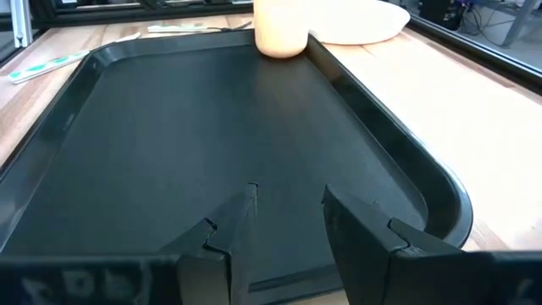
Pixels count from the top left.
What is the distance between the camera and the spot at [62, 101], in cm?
31 centimeters
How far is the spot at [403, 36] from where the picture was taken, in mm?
510 millimeters
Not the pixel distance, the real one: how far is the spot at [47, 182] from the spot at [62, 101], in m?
0.12 meters
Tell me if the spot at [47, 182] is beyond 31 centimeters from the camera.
nope
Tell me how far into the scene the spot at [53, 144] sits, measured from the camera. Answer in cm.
27 centimeters
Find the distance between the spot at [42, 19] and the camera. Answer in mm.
570 millimeters
